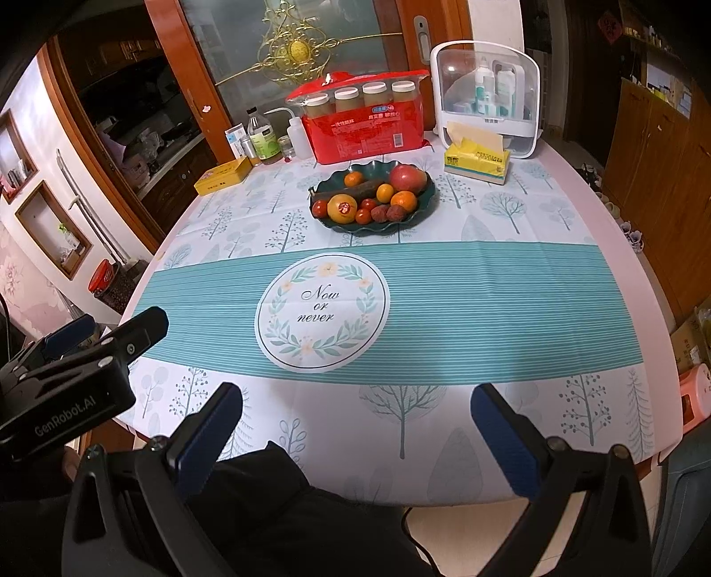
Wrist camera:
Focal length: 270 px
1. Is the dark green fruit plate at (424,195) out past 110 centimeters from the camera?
No.
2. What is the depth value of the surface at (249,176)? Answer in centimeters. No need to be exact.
Roughly 73 centimeters.
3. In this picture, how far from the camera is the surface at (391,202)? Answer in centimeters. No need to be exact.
Roughly 45 centimeters.
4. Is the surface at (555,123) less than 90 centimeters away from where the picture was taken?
No.
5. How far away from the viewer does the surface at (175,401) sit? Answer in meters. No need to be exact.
Roughly 0.35 meters.
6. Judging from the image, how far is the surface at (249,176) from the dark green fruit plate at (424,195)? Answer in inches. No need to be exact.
Roughly 22 inches.
